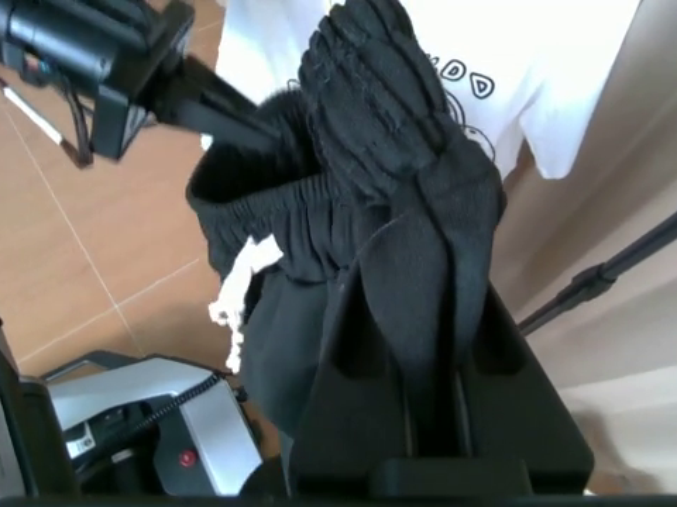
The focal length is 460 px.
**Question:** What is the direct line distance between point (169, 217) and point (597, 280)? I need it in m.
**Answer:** 1.220 metres

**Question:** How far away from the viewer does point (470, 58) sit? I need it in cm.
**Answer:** 52.2 centimetres

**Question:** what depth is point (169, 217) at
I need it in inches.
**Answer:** 54.9 inches

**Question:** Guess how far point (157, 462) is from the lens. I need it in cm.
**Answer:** 91.6 centimetres

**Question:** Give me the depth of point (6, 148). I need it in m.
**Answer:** 1.461 metres

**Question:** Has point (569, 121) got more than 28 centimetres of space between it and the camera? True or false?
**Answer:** true

